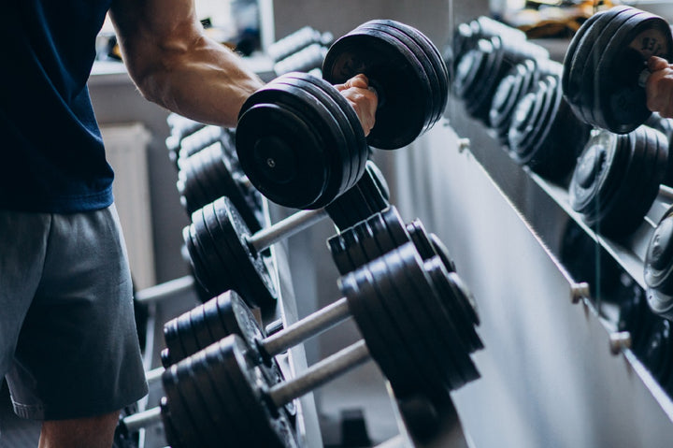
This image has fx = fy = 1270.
Question: The silver metal tube at pixel 320,373 or the weight plate at pixel 409,317 bigger? Reply in plain English.
Answer: Comparing the silver metal tube at pixel 320,373 with the weight plate at pixel 409,317 by longest dimension, the larger is the weight plate.

Question: Find the depth of the dumbbell at pixel 347,262. Round it. Reply in plain English.
Answer: Looking through the camera, the dumbbell at pixel 347,262 is about 1.7 m away.

Question: How long is the dumbbell at pixel 347,262 physically? Round it. Reply in plain English.
Answer: The physical length of the dumbbell at pixel 347,262 comes to roughly 0.4 m.

Question: Tell me if the silver metal tube at pixel 320,373 would slide into a 0.064 m opening without touching the sides. Reply YES or NO.
Answer: YES

